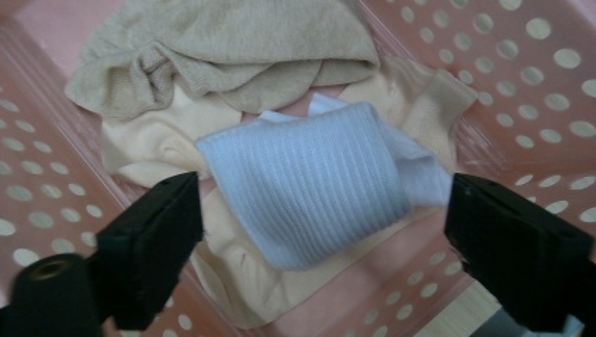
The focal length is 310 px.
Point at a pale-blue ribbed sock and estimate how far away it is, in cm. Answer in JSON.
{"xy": [316, 184], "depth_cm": 11.6}
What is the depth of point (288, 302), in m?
0.172
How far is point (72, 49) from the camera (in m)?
0.185
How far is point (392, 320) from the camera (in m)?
0.143
